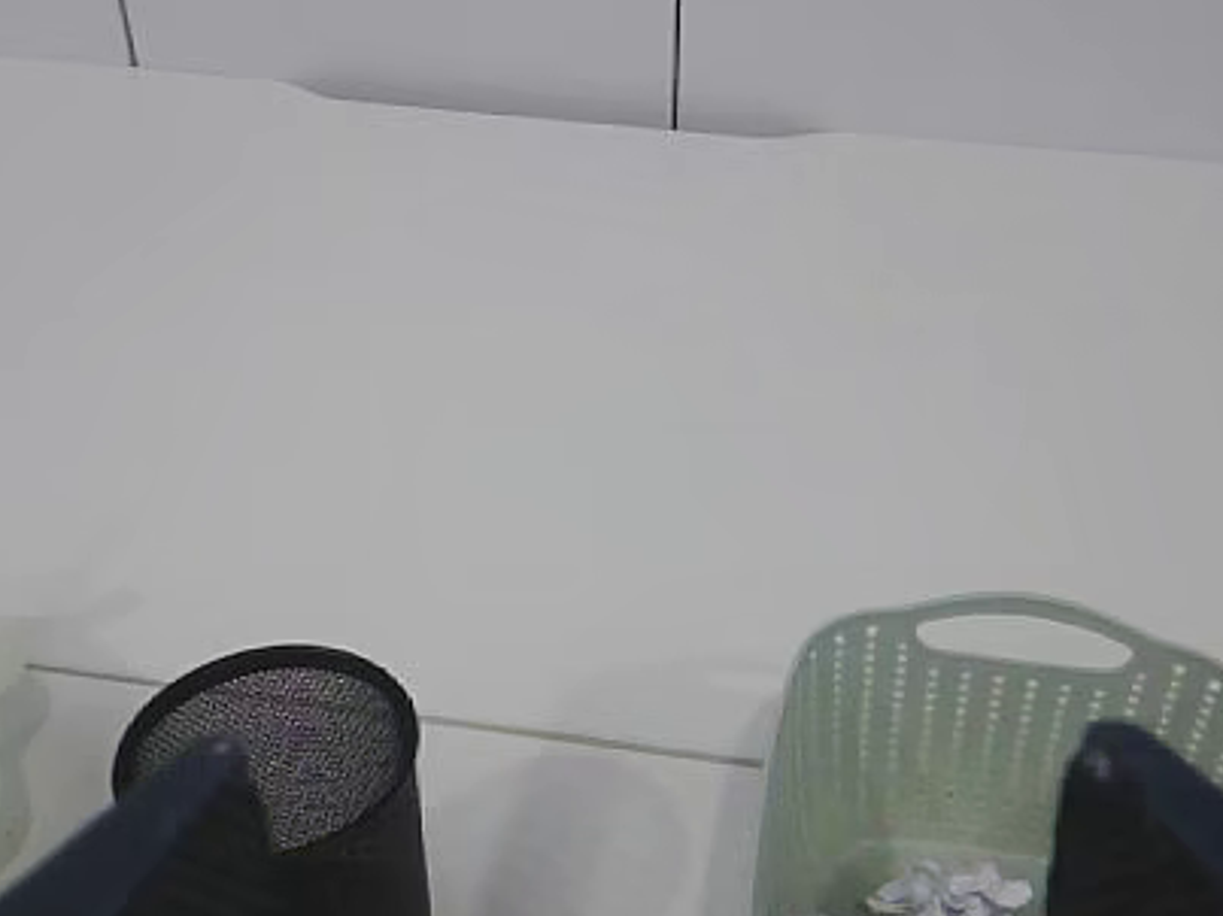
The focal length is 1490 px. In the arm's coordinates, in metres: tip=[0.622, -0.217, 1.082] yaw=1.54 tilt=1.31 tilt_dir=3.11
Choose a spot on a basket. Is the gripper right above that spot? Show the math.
Basket: pixel (1024, 668)
Going straight down, the gripper lands: below the image
Gap right in the image ≈ 0.132 m
Gap up in the image ≈ 0.254 m
Image right, in the arm's axes = (cos(yaw), sin(yaw)) = (cos(1.54), sin(1.54)) = (0.031, 1.000)
Image up, in the arm's axes = (-sin(yaw), cos(yaw)) = (-1.000, 0.031)
Move = gap right × image right + gap up × image up = 0.132 × (0.031, 1.000) + 0.254 × (-1.000, 0.031) = (-0.250, 0.140) m
Goal = tip + move = (0.622, -0.217) + (-0.250, 0.140) = (0.372, -0.077) m
Length of the move = √((-0.250)² + 0.140²) = 0.287 m
Lined up (within 0.02 m)? 0.287 ≥ 0.02, so no
